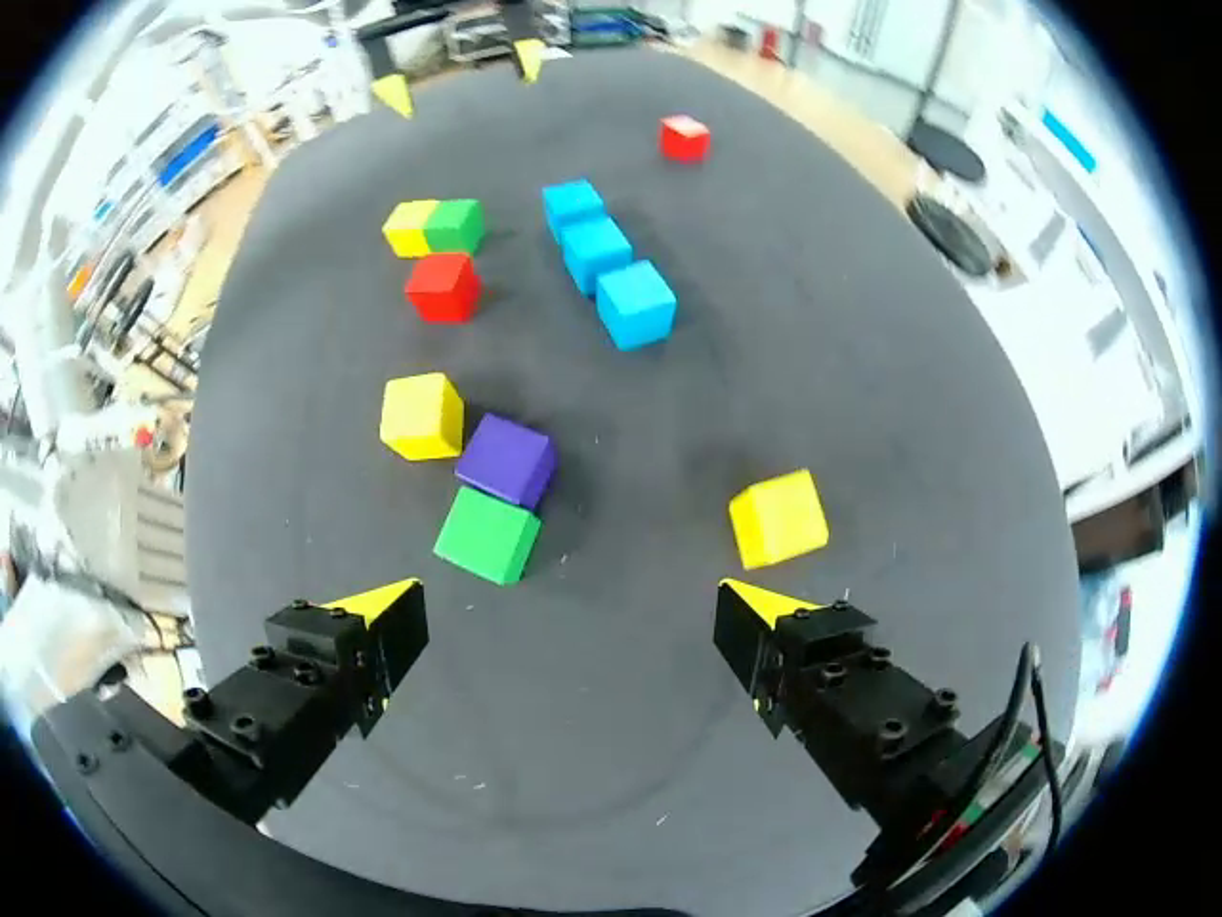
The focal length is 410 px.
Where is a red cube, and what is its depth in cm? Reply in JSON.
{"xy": [443, 285], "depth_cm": 19.2}
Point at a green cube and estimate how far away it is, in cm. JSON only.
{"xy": [485, 539], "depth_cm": 14.5}
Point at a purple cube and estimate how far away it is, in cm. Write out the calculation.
Location: (506, 459)
Endpoints: (492, 493), (524, 428)
Size in pixels = √((524 - 492)² + (493 - 428)²) = 72 px
Real size ≈ 2.9 cm
Depth = focal length · real size / size in pixels = 410 · 2.9 / 72 = 16.5 cm
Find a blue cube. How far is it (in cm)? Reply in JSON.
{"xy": [638, 304], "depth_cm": 18.0}
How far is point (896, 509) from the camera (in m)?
0.167
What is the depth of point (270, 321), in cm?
23.7
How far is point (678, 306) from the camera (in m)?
0.215
